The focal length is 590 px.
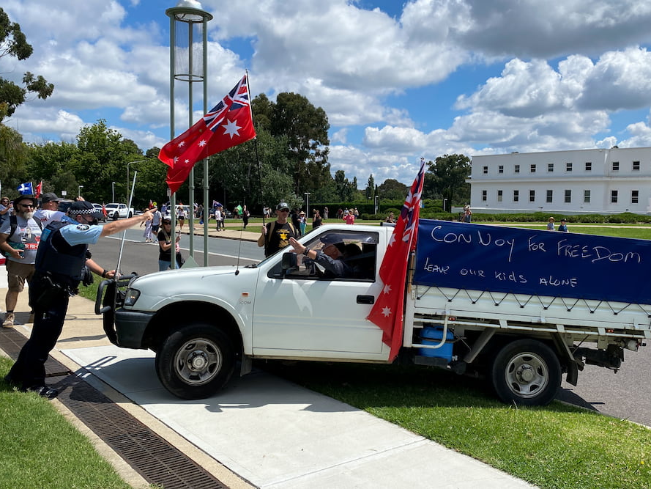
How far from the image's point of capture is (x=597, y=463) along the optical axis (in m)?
4.23

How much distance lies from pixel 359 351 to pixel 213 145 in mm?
4146

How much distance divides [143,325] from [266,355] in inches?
47.8

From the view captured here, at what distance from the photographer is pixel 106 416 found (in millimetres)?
5267

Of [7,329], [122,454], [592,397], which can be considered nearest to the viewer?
[122,454]

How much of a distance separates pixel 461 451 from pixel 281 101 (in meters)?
76.2

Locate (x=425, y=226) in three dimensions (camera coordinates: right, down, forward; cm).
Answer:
(97, -18, 564)

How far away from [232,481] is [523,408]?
2.94 meters

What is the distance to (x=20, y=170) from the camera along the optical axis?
17163mm

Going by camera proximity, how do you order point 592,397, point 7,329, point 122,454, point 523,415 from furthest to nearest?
point 7,329
point 592,397
point 523,415
point 122,454

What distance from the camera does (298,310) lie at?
18.6 ft

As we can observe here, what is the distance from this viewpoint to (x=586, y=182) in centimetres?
7453

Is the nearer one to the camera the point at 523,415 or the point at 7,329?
the point at 523,415

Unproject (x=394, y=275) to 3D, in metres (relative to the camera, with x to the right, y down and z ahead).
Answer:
(0.64, 0.29, 5.47)

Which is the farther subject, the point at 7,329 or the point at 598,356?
the point at 7,329

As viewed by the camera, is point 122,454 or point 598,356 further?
point 598,356

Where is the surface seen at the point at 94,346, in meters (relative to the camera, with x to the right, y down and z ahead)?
(-3.03, 1.34, 7.79)

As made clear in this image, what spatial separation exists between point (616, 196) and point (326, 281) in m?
76.6

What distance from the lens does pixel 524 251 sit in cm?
556

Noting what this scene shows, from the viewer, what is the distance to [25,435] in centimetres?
453

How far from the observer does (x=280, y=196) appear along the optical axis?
65101 millimetres

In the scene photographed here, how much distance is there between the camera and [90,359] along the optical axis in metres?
7.13

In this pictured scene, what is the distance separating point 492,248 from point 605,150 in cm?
7592
